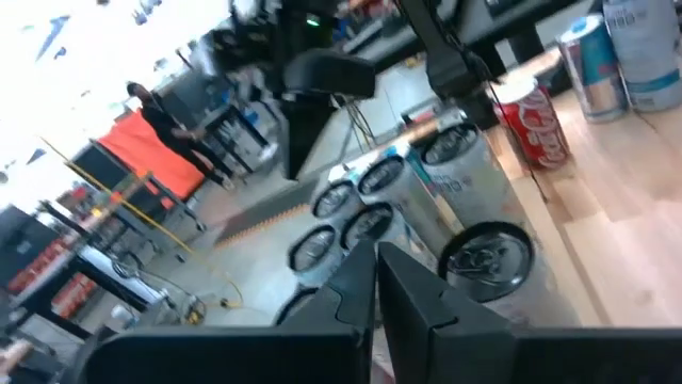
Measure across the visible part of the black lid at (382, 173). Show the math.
Real span ~ 5.1 cm
Opposite edges: (358, 189), (402, 162)
Apparent span = sqrt((402 - 358)**2 + (189 - 162)**2) = 52 px
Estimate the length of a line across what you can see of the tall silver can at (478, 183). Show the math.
Real span ~ 5.3 cm
Opposite edges: (447, 202), (502, 170)
Apparent span = sqrt((502 - 447)**2 + (202 - 170)**2) = 64 px
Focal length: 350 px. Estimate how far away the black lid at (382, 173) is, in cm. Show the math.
Depth = focal length * real span / apparent span = 350 * 5.1 / 52 = 34.3 cm
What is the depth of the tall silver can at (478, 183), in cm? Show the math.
Depth = focal length * real span / apparent span = 350 * 5.3 / 64 = 29.0 cm
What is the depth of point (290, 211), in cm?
314.8
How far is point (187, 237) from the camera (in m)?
4.467
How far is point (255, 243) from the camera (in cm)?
309.9
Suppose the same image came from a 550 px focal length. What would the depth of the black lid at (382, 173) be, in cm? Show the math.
Depth = focal length * real span / apparent span = 550 * 5.1 / 52 = 53.9 cm
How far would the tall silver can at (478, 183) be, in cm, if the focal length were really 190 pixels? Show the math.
Depth = focal length * real span / apparent span = 190 * 5.3 / 64 = 15.7 cm
